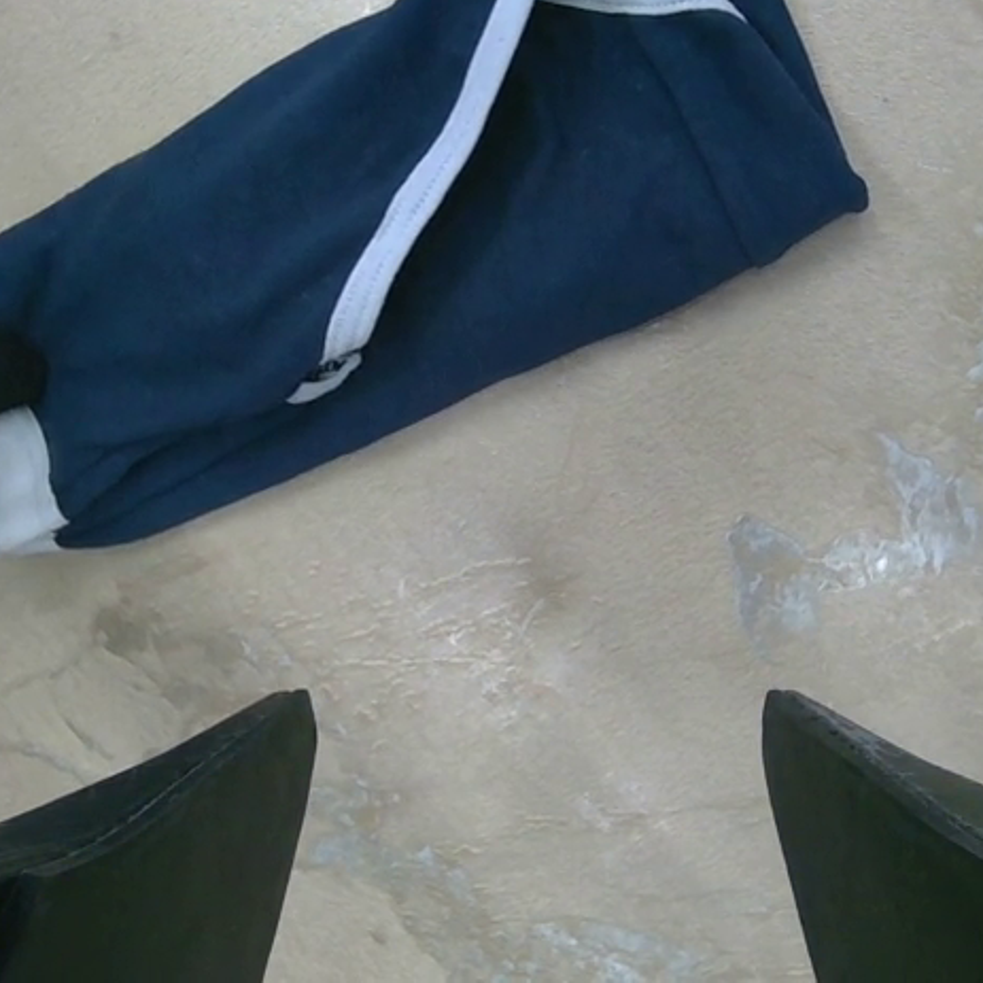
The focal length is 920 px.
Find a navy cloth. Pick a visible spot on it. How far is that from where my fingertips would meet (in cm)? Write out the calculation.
Where the fingertips would meet: at (535, 712), depth ≈ 14.6 cm
Navy cloth: at (654, 170), depth ≈ 19.6 cm
Ahead = object depth - fingertip depth = 19.6 - 14.6 = 5.0 cm
Right of the fingertips ≈ 2.5 cm
Down from the fingertips ≈ -10.3 cm
Distance = sqrt(ahead^2 + right^2 + down^2) = sqrt(5.0^2 + 2.5^2 + (-10.3)^2) = 11.7 cm
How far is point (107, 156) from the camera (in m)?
0.23
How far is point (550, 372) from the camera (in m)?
0.22
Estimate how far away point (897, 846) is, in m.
0.09
